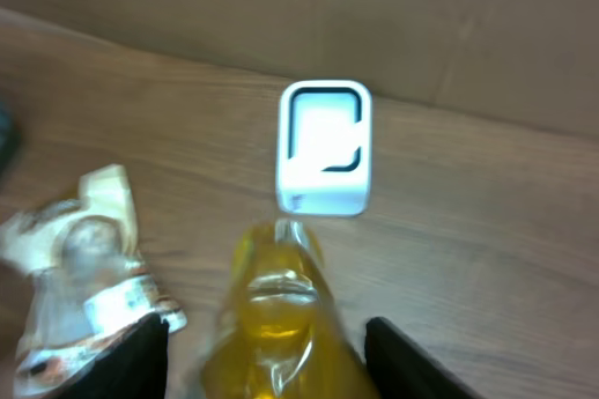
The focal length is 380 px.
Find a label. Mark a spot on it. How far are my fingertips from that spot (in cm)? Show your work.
Where the fingertips would meet: pixel (275, 334), depth ~ 9.5 cm
Label: pixel (119, 304), depth ~ 36.3 cm
Forward = object depth - fingertip depth = 36.3 - 9.5 = 26.8 cm
Right of the fingertips ~ -15.2 cm
Down from the fingertips ~ 7.0 cm
Straight-line distance = sqrt(forward**2 + right**2 + down**2) = sqrt(26.8**2 + (-15.2)**2 + 7.0**2) = 31.6 cm
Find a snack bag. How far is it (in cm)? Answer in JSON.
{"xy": [65, 241], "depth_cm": 39.7}
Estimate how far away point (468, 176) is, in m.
0.41
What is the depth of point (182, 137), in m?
0.48
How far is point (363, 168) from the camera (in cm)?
36.2
